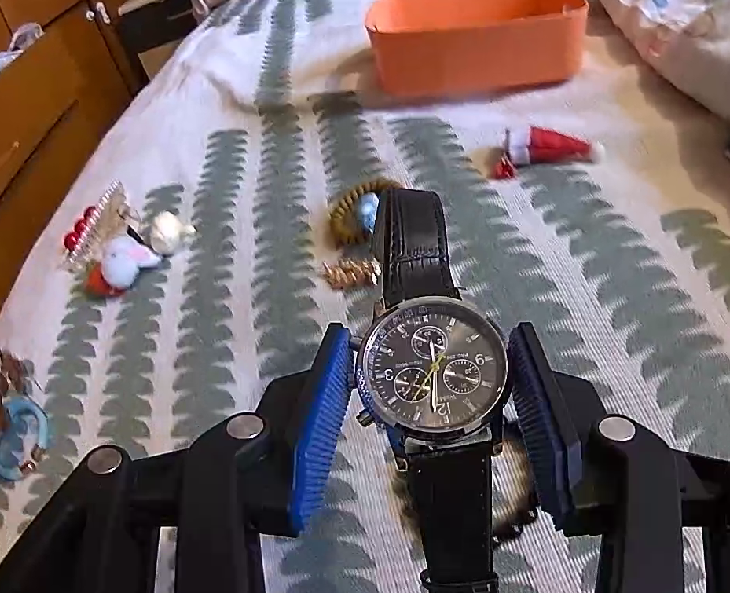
Q1. Of the two, the black leather-strapped wristwatch near <431, 372> and the plush toy near <119, 269>, which is closest to the camera?
A1. It's the black leather-strapped wristwatch.

Q2. Find the real distance, not the image one, between the bed near <673, 308> and the little hat near <544, 146>. Answer in cm.
A2. Straight line: 14.7 centimetres.

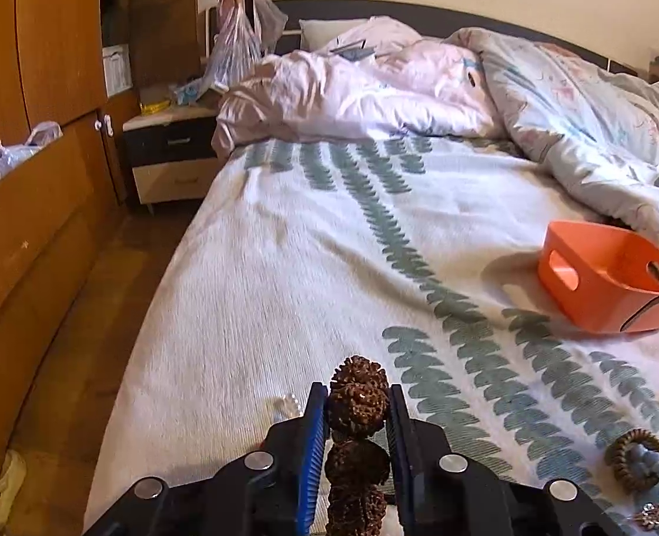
Q3. Of the two, pixel <538, 501> and the nightstand near <170, 155>, which is closest to the camera?
A3. It's pixel <538, 501>.

Q4. Find the real distance, not the image one, between pixel <337, 435> and the nightstand near <170, 155>. Answer in cm.
A4. Straight line: 146.6 centimetres.

